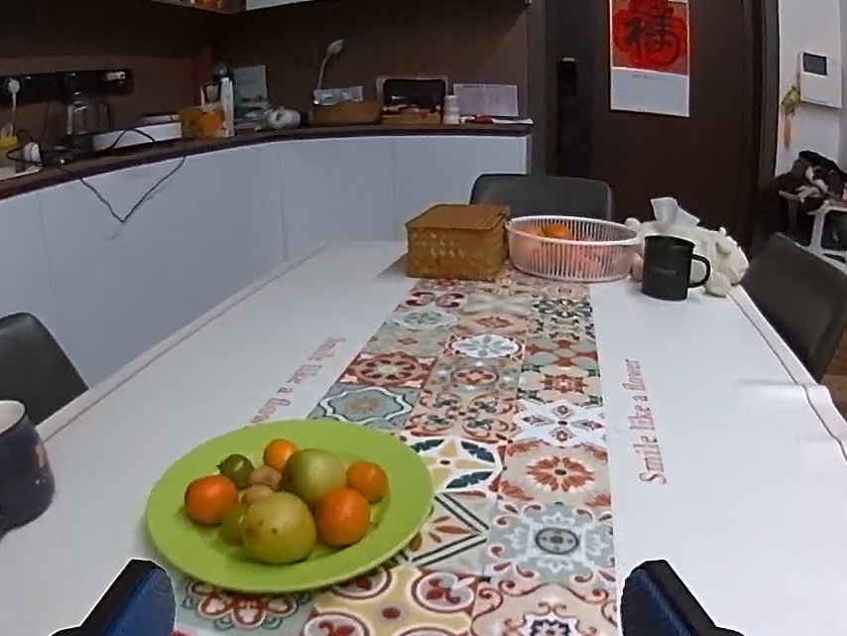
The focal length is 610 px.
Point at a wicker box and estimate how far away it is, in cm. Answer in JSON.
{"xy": [451, 242], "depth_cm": 102.2}
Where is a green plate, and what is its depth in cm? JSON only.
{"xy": [192, 547], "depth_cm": 40.5}
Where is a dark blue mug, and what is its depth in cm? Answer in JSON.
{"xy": [0, 457], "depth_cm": 41.1}
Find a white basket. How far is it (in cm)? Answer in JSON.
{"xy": [600, 251], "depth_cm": 100.6}
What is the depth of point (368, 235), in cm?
216.9
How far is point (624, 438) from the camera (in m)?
0.55
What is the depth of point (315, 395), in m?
0.65
